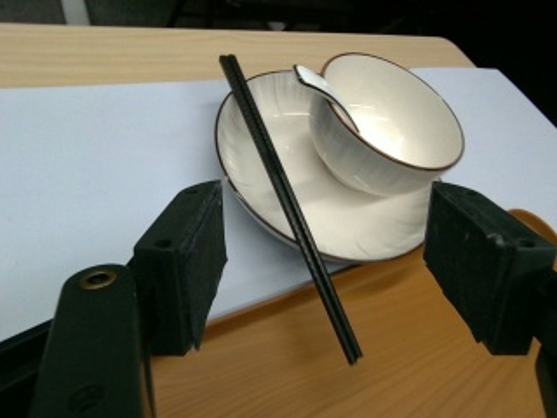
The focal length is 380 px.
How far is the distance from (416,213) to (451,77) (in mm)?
283

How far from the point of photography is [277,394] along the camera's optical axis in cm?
19.7

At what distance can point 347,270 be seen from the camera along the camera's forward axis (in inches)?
9.67

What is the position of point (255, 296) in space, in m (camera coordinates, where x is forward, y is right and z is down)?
(0.232, -0.014, 0.054)

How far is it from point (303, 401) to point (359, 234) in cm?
11.7

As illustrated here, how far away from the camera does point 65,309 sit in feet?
0.20

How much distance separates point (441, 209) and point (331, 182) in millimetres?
201

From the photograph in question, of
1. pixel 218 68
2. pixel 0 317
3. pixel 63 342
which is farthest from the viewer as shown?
pixel 218 68

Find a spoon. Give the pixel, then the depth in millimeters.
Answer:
(324,93), 223 millimeters

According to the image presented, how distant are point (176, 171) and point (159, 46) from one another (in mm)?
159

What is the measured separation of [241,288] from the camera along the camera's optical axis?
233mm

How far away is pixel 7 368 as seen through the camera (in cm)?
6.5

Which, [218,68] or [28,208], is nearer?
[28,208]

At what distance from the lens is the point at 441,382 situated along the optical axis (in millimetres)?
229

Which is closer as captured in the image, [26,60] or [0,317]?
[0,317]

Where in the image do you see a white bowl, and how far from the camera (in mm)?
(389,122), 304 mm

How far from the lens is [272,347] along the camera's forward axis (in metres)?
0.21

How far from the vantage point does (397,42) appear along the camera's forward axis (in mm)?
510

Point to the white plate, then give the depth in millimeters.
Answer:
(329,220), 270 millimeters

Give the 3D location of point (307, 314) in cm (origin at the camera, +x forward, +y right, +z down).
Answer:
(22.6, 1.8, 6.3)
